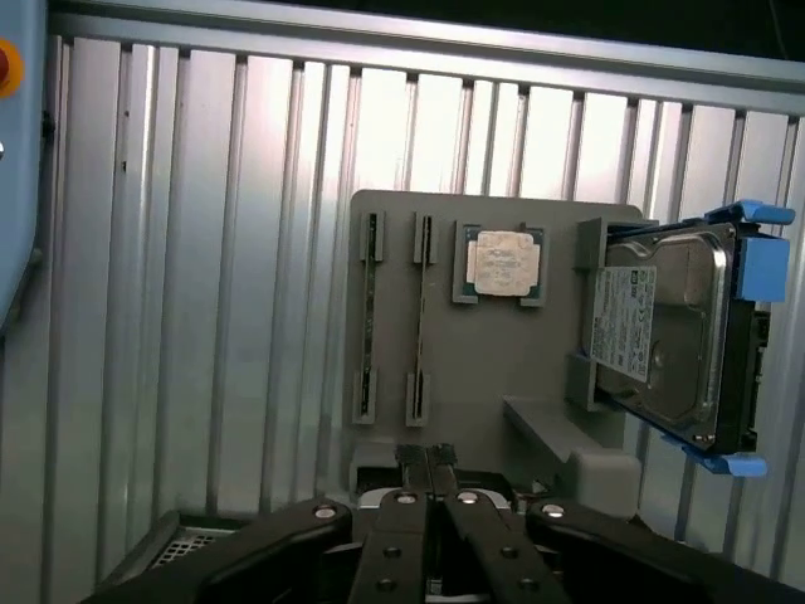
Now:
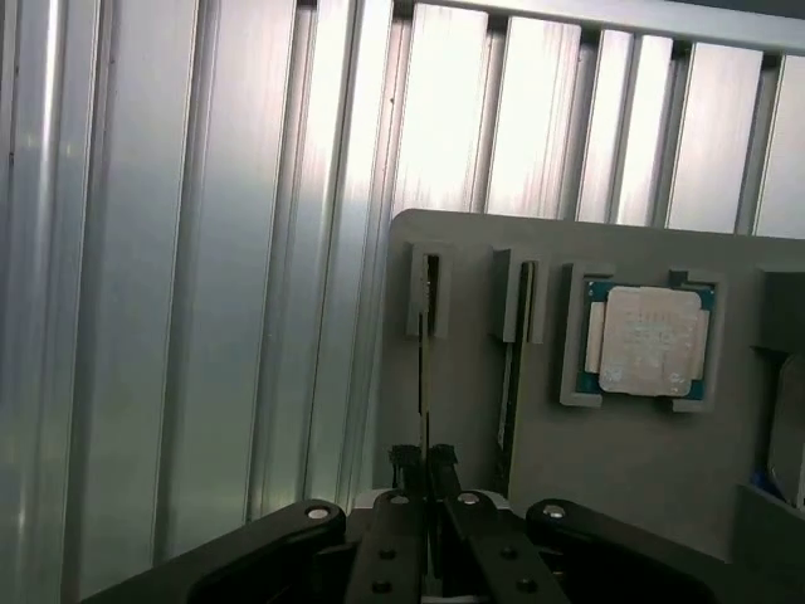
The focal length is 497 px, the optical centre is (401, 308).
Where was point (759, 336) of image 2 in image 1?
[575, 261]
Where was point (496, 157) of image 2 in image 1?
[413, 159]
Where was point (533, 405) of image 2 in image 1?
[440, 306]
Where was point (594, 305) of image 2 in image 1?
[470, 242]
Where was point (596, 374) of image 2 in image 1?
[473, 283]
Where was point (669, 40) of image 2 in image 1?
[516, 85]
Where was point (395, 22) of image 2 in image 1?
[351, 77]
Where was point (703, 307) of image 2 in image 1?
[535, 243]
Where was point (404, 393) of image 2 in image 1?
[362, 300]
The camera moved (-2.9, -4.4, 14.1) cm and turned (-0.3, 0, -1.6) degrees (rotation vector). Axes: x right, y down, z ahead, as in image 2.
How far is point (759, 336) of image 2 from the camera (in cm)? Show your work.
Match in image 1: (575, 261)
Lens distortion: small
Corrected for the turn = (575, 261) rotated by (0.3, 0, 1.6) degrees = (576, 263)
Parallax in x = 576 - 759 = -183 px
Pixels from centre = 576 - 401 = 175 px
Depth = (focal length * move right - pixels from centre * move ahead) / parallax = (497 * (-2.9) - 175 * 14.1) / (-183) = (-1441.3 - 2467.5) / (-183) = -3908.8 / (-183) = 21.4 cm
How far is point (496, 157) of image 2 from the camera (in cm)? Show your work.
Match in image 1: (413, 159)
Lens distortion: small
Corrected for the turn = (413, 159) rotated by (0.3, 0, 1.6) degrees = (417, 157)
Parallax in x = 417 - 496 = -79 px
Pixels from centre = 417 - 401 = 16 px
Depth = (focal length * move right - pixels from centre * move ahead) / parallax = (497 * (-2.9) - 16 * 14.1) / (-79) = (-1441.3 - 225.6) / (-79) = -1666.9 / (-79) = 21.1 cm
